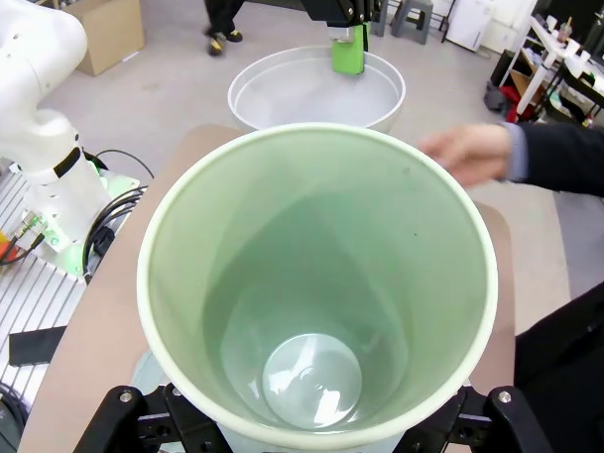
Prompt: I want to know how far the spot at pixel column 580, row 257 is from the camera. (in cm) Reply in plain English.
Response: From the viewpoint of this photo, the spot at pixel column 580, row 257 is 171.6 cm away.

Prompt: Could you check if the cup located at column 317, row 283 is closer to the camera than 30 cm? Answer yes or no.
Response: yes

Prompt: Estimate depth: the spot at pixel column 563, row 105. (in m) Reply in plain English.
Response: Relative to the camera, the spot at pixel column 563, row 105 sits at a depth of 1.936 m.

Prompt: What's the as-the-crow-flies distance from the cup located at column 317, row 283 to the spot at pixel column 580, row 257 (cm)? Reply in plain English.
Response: Measured in 3D, the distance from the cup located at column 317, row 283 to the spot at pixel column 580, row 257 is 229.9 cm.

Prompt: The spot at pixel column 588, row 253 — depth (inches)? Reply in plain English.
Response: The depth of the spot at pixel column 588, row 253 is 68.7 in.

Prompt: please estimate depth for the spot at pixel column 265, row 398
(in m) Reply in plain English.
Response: The z-distance from the camera to the spot at pixel column 265, row 398 is 0.167 m.

